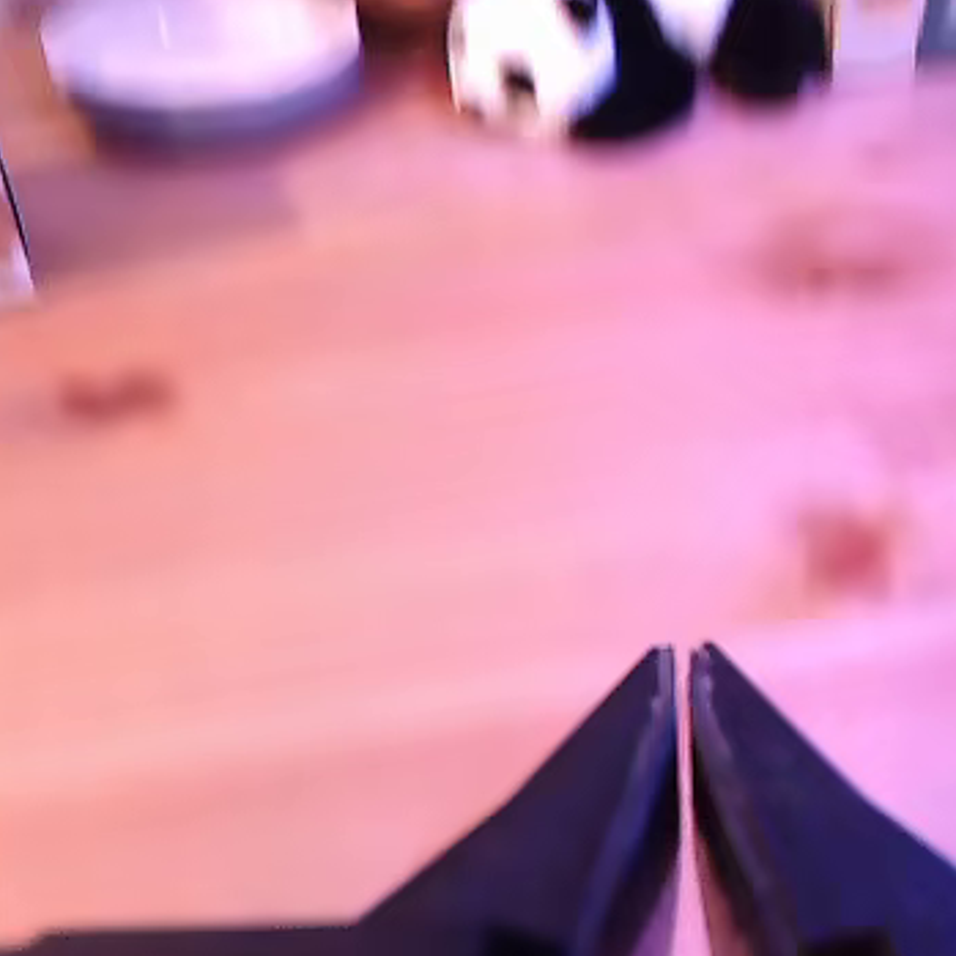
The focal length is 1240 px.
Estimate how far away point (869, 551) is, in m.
0.324
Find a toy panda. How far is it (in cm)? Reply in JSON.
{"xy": [609, 1], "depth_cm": 49.3}
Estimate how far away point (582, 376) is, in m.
0.381
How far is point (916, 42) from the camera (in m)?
0.535
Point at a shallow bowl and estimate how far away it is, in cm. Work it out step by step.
Position in the image: (198, 39)
Edge pixels: (48, 60), (363, 43)
Apparent size = √((363 − 48)² + (60 − 43)²) = 315 px
True size ≈ 11.9 cm
Distance from the camera = focal length × true size ÷ apparent size = 1240 × 11.9 ÷ 315 = 46.8 cm
